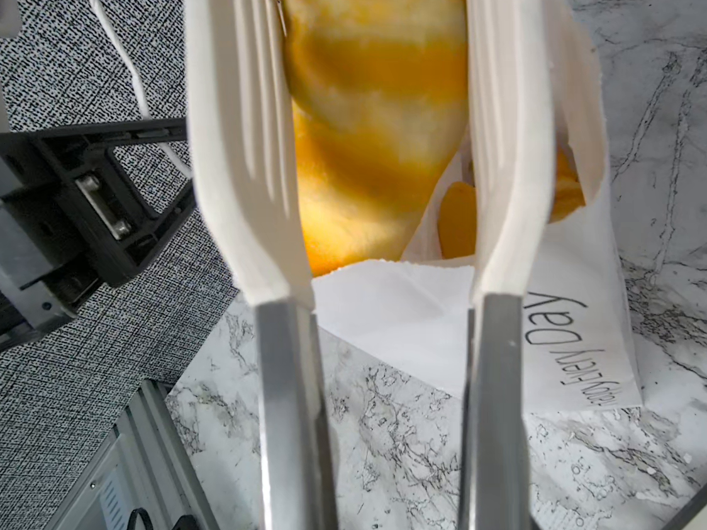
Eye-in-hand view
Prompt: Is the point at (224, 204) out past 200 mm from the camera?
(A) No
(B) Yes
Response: (A)

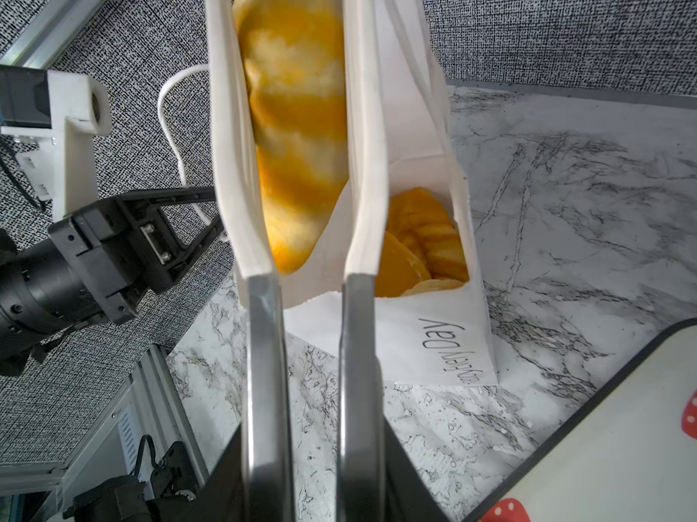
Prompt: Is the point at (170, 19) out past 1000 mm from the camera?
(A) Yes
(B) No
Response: (B)

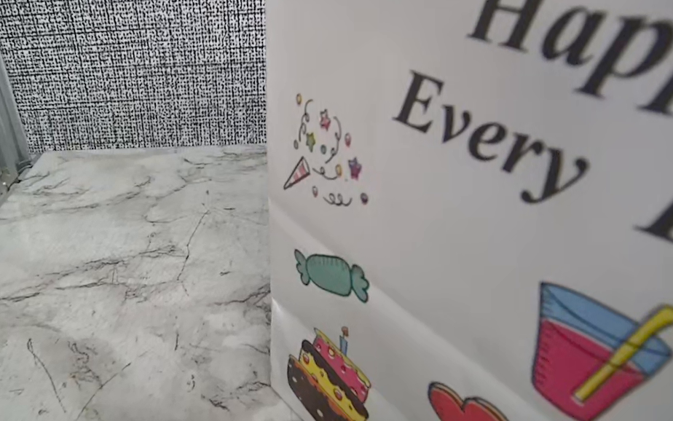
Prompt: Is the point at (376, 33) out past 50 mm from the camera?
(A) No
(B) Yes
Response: (B)

